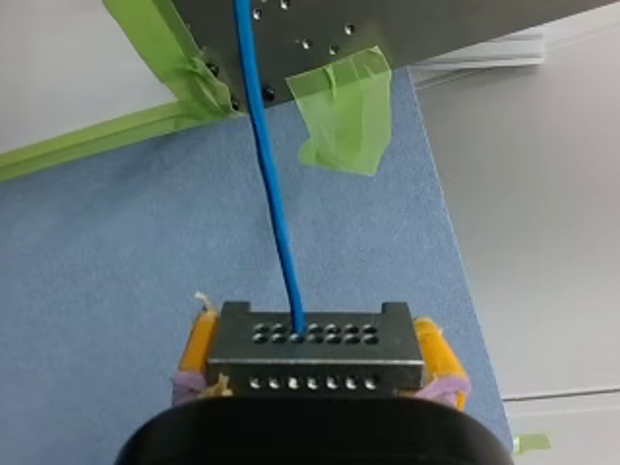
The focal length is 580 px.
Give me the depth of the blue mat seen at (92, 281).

approximately 24.5 in

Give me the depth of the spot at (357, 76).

approximately 15.8 in

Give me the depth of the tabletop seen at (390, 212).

approximately 23.0 in

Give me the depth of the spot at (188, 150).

approximately 22.4 in

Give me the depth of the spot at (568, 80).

approximately 22.8 in

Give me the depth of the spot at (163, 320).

approximately 25.0 in

